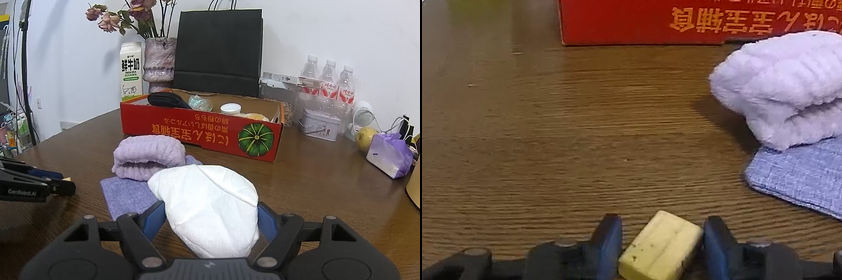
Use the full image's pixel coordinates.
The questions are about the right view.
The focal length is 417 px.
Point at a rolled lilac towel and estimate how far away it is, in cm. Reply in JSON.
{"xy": [800, 87], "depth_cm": 19.7}
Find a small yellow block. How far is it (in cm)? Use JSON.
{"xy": [660, 254], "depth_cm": 15.2}
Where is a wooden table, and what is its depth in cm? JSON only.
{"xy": [498, 143], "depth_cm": 22.3}
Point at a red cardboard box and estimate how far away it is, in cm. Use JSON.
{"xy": [721, 14], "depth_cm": 32.0}
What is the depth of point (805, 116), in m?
0.215
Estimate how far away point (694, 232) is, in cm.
16.0
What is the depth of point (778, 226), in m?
0.181
